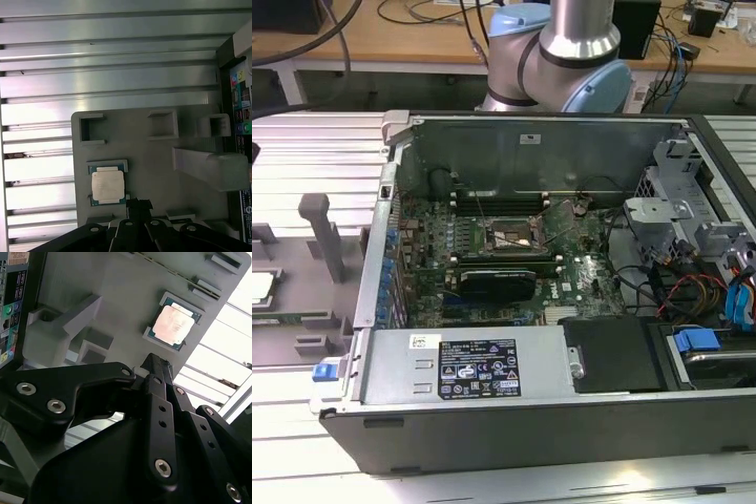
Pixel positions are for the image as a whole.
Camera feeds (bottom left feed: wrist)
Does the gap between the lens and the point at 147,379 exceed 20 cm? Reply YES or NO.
NO.
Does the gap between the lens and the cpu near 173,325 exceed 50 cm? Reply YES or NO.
NO.
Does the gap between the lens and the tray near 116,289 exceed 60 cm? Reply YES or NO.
NO.
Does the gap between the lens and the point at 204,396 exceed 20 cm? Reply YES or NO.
YES.
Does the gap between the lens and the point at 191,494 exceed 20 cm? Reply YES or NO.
NO.
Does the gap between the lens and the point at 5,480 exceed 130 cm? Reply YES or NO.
YES.
